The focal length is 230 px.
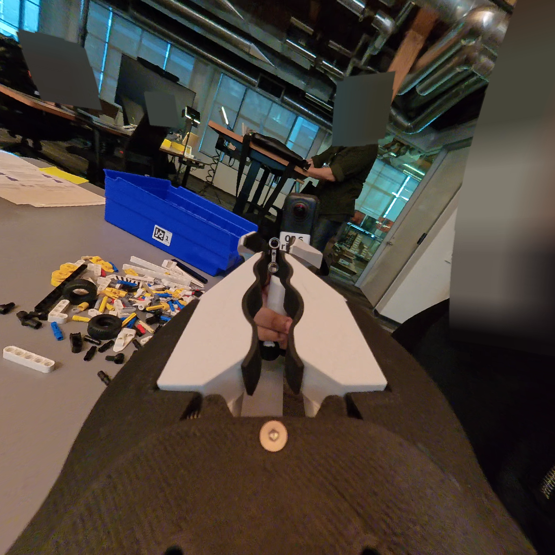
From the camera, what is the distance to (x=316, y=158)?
7.041 feet

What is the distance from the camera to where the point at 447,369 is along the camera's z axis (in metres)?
0.267

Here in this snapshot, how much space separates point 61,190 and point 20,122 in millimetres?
2296

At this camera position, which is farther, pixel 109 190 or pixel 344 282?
pixel 344 282

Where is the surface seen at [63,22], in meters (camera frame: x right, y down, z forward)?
(-4.398, -5.236, 4.785)

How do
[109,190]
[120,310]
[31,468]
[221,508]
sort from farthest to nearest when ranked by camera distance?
[109,190], [120,310], [31,468], [221,508]

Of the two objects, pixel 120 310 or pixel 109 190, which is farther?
pixel 109 190

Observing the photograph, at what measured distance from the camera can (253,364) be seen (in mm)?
70

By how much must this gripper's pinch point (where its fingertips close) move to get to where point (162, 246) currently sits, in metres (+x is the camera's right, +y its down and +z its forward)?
(-0.241, -0.051, 0.335)

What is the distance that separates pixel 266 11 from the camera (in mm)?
3544

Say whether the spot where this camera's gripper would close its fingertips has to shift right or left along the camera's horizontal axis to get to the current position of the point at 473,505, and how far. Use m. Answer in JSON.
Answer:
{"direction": "right", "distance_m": 0.037}

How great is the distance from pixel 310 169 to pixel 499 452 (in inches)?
71.89

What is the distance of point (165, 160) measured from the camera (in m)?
3.726

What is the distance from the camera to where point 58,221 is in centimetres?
41.3

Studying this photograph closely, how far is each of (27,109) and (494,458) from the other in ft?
9.896

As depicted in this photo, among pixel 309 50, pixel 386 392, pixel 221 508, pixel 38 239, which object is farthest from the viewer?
pixel 309 50

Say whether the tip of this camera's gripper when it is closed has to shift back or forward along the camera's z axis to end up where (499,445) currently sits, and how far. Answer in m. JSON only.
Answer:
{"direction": "forward", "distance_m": 0.051}

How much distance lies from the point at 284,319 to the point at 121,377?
181 millimetres

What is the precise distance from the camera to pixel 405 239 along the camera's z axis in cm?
339.5

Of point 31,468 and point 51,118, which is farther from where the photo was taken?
point 51,118

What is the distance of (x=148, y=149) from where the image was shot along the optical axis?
2.229 meters

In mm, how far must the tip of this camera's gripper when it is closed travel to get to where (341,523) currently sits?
127

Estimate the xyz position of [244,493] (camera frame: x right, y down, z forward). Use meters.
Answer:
(-0.006, 0.039, 0.042)

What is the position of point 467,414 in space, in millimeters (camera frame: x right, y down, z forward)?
(189, 136, 231)

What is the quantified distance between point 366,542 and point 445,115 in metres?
4.804

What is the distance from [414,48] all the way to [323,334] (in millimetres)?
3418

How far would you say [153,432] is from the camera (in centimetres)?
5.4
